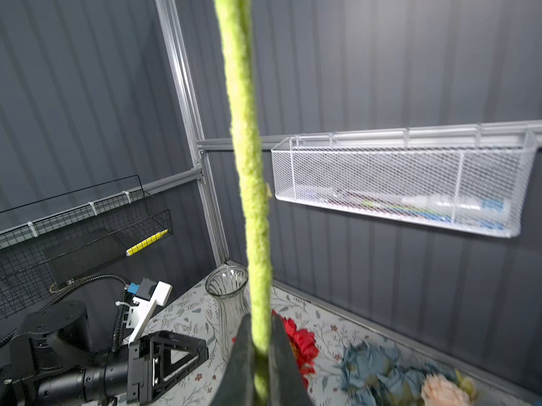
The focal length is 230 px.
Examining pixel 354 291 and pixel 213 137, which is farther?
pixel 213 137

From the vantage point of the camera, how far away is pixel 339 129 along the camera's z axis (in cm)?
51.2

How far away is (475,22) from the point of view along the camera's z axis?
0.337m

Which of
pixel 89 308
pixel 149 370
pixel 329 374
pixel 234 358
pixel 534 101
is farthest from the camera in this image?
pixel 89 308

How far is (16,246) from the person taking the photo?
501 mm

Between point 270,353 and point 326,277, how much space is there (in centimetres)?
66.7

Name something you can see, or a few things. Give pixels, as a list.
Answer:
- clear ribbed glass vase [228,292]
- white mesh basket [407,183]

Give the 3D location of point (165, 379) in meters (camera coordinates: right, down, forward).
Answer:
(-0.137, 0.213, 0.294)

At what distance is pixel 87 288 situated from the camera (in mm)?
637

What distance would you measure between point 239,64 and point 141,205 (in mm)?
777

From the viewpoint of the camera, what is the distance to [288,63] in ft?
1.747

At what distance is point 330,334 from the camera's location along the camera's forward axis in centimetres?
60.6

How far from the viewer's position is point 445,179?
35.2 centimetres

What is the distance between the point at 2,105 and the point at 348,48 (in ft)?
2.401

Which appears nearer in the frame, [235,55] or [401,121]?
[235,55]

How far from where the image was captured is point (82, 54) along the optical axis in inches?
21.87

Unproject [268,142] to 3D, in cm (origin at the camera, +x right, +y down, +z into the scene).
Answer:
(-0.9, -15.6, 62.8)

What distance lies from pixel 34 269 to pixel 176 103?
579mm
